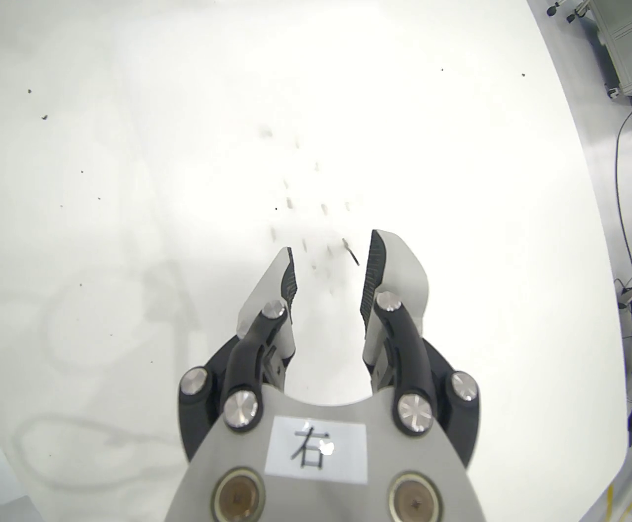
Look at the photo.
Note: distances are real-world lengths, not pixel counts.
[request] Find the distance between the spot at (296, 214) and the spot at (239, 155). Tell me briefly.
[reply] ~5.1 centimetres
[request] Check whether the distance from the camera to the spot at (296, 214) is below 8 centimetres. (Y/N)
[reply] N
[request] From this vantage point, how far off is the spot at (567, 250)? Answer in a sentence.
[reply] It's 21.8 centimetres away.
[request] The spot at (567, 250) is how far from the spot at (507, 383)? Tell me briefly.
[reply] Looks like 14.5 centimetres.
